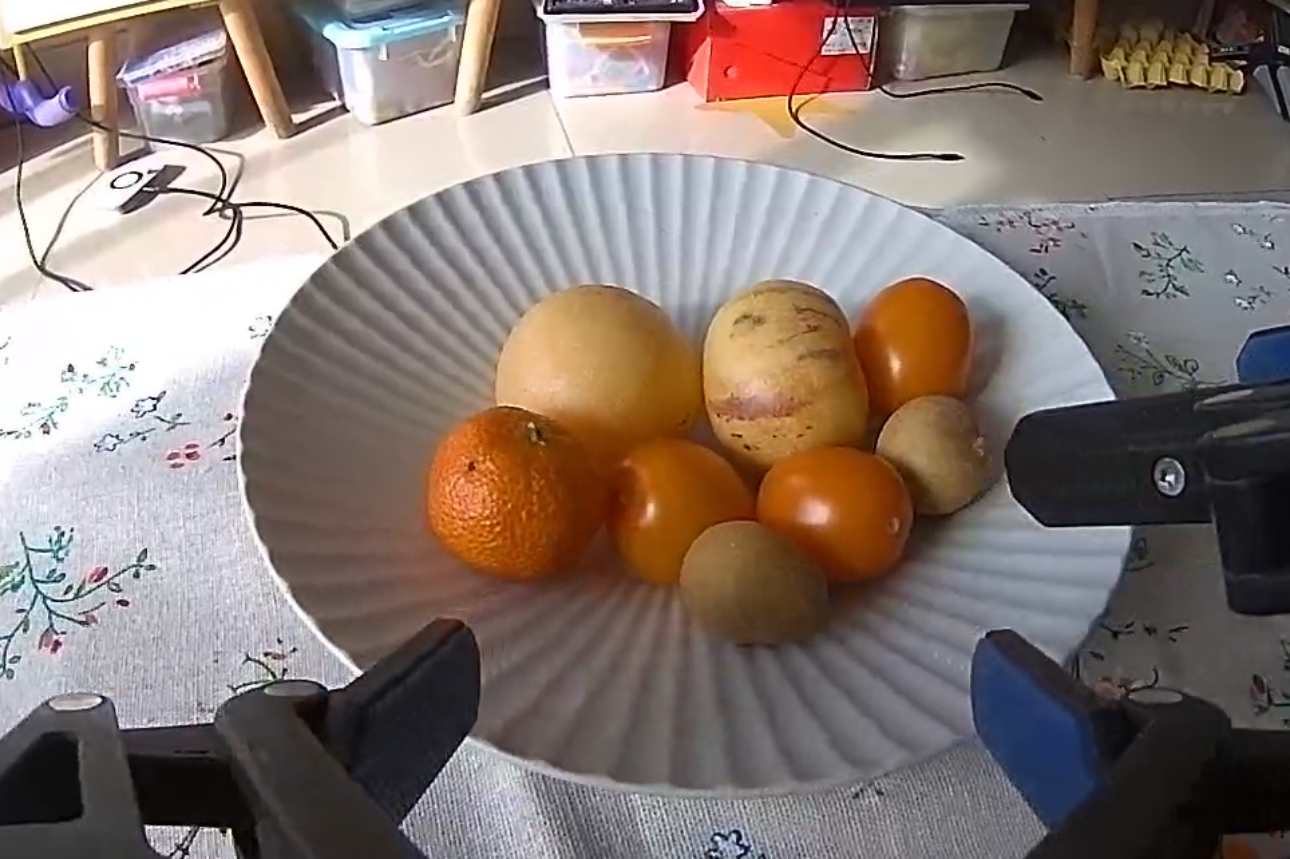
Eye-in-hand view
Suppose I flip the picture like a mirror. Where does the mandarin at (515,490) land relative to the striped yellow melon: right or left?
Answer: right
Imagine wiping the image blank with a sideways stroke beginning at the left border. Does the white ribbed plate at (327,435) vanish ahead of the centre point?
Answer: yes
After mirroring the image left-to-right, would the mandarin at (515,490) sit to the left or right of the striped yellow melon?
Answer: right
